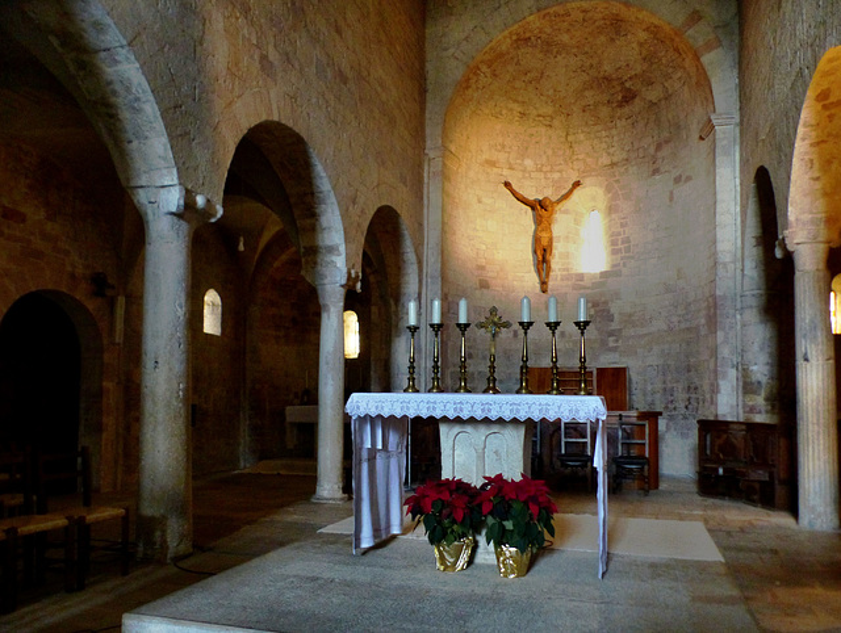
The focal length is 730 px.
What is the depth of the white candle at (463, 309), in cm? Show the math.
Edge pixels: (463, 297), (463, 323)
True size ≈ 22.4 cm
Size in pixels = 323 - 297 = 26 px
Distance = focal length × true size / size in pixels = 730 × 22.4 / 26 = 628.9 cm
